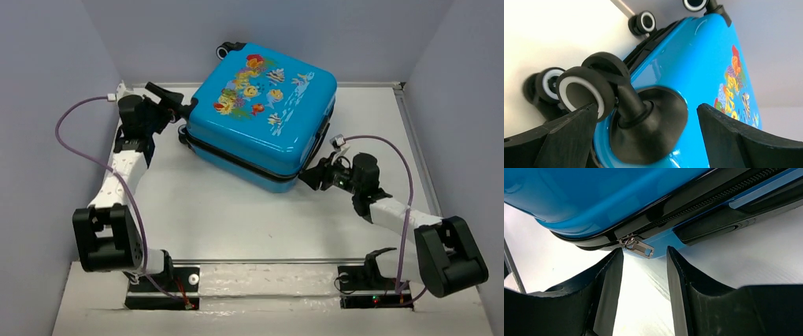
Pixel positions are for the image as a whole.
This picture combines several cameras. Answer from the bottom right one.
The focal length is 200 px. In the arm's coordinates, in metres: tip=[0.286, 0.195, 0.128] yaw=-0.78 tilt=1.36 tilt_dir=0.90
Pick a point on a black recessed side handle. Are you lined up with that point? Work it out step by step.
Black recessed side handle: pixel (714, 229)
Where the gripper would land if lowered straight down: (642, 253)
Gap right in the image ≈ 0.052 m
Gap up in the image ≈ 0.016 m
Image right, in the arm's axes = (cos(yaw), sin(yaw)) = (cos(-0.78), sin(-0.78)) = (0.711, -0.703)
Image up, in the arm's axes = (-sin(yaw), cos(yaw)) = (0.703, 0.711)
Move = gap right · image right + gap up · image up = 0.052 · (0.711, -0.703) + 0.016 · (0.703, 0.711) = (0.048, -0.025) m
New position = tip + move = (0.286, 0.195) + (0.048, -0.025) = (0.334, 0.170) m
Length of the move = √(0.048² + (-0.025)²) = 0.054 m
Lined up (within 0.02 m)? 0.054 ≥ 0.02, so no
